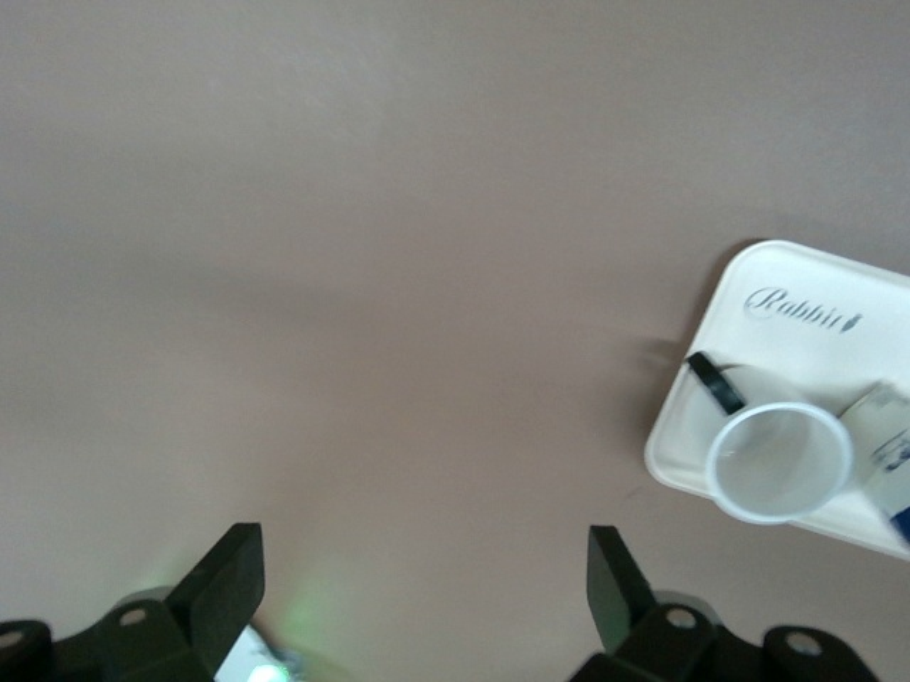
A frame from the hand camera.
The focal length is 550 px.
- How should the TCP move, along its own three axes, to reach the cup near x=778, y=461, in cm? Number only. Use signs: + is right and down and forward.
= (26.4, 5.2, 26.8)
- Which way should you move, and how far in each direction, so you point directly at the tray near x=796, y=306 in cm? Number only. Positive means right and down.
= (27.3, -7.1)
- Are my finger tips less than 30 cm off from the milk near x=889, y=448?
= no
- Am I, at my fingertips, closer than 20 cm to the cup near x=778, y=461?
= no
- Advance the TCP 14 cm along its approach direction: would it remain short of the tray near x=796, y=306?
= yes
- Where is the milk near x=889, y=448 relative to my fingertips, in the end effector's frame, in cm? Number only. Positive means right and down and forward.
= (32.0, 3.1, 22.9)
